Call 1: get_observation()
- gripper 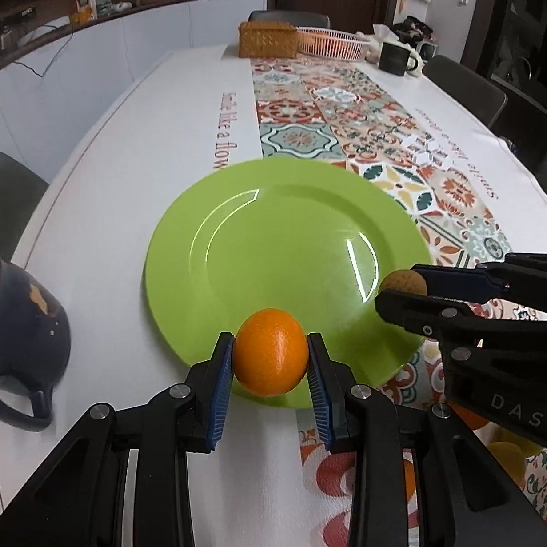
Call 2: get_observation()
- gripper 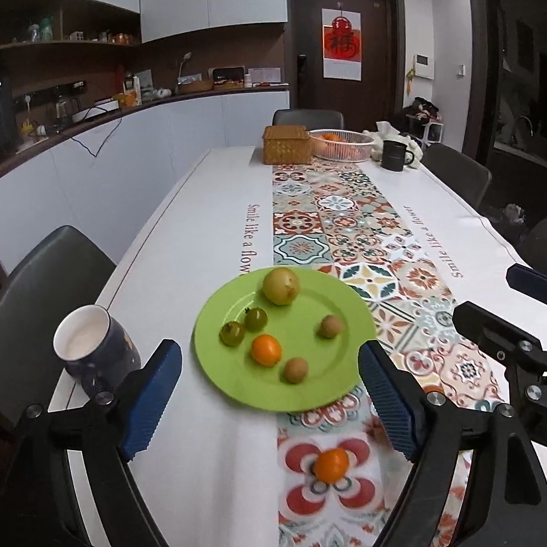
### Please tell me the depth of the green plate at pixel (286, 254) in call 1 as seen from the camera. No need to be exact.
21 centimetres

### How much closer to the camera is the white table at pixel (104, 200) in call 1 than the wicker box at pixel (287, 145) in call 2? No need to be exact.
57 centimetres

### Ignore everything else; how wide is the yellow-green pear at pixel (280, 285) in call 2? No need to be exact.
5 centimetres

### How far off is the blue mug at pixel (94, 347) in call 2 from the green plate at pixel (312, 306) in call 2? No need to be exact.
28 centimetres

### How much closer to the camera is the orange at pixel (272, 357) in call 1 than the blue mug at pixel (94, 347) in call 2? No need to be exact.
13 centimetres

